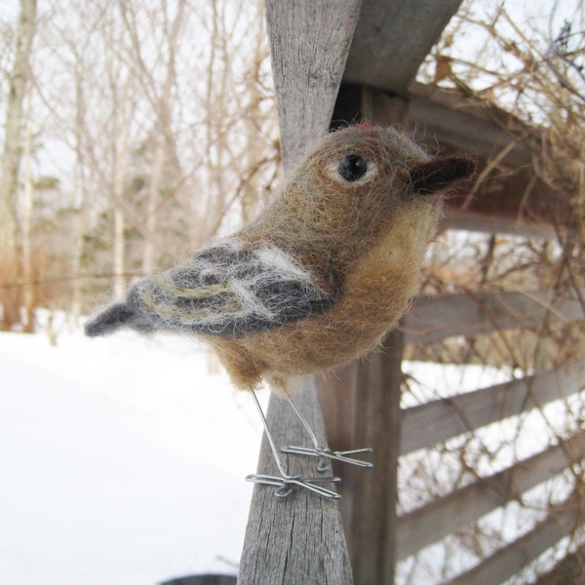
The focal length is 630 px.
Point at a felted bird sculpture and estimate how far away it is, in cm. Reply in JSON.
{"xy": [308, 265], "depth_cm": 18.1}
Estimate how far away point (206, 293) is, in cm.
18.7
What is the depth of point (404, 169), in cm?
18.1
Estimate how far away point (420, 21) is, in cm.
21.4
